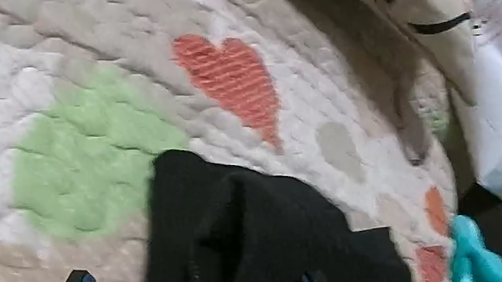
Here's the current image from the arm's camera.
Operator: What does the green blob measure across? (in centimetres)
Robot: roughly 6.1 cm
